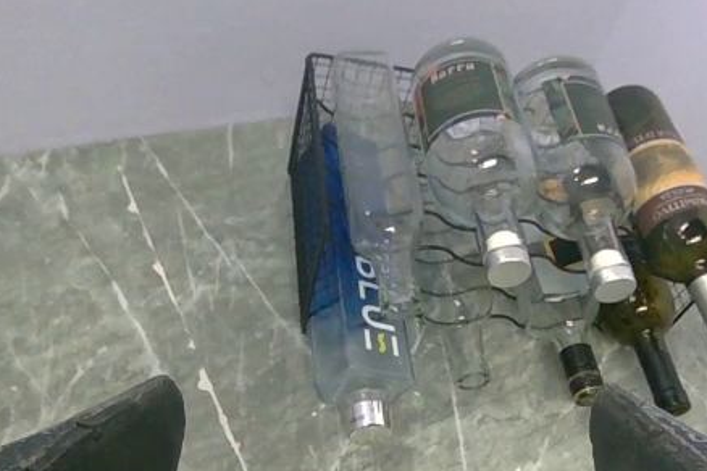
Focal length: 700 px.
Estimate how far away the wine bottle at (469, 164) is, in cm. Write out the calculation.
Real size: about 8.9 cm
Opposite edges: (420, 169), (532, 159)
Size in pixels = sqrt((532 - 420)^2 + (169 - 159)^2) = 112 px
Depth = focal length * real size / size in pixels = 700 * 8.9 / 112 = 55.6 cm
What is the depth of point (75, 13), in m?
0.573
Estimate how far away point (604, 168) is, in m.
0.573
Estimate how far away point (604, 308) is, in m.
0.665
